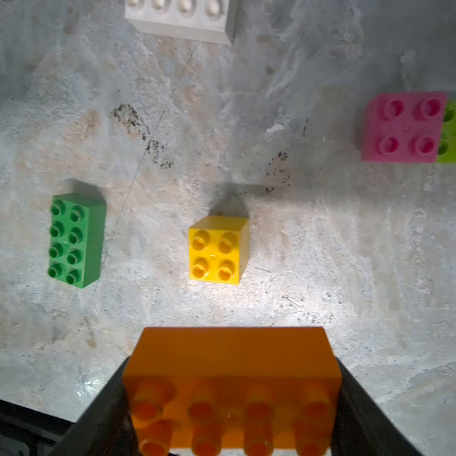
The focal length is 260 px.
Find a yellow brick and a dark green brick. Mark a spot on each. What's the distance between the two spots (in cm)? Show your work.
Yellow brick: at (219, 235), depth ~ 15.3 cm
Dark green brick: at (77, 211), depth ~ 18.6 cm
Offset across the image ~ 10.6 cm
Depth offset = 18.6 - 15.3 = 3.3 cm
Total distance = sqrt(offset across the image**2 + depth offset**2) = sqrt(10.6**2 + 3.3**2) = 11.1 cm
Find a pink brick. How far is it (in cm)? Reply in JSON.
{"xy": [404, 117], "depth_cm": 13.3}
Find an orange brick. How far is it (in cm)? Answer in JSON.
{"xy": [221, 387], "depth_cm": 7.3}
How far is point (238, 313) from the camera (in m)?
0.204
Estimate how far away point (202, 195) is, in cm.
19.0
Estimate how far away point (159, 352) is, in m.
0.080
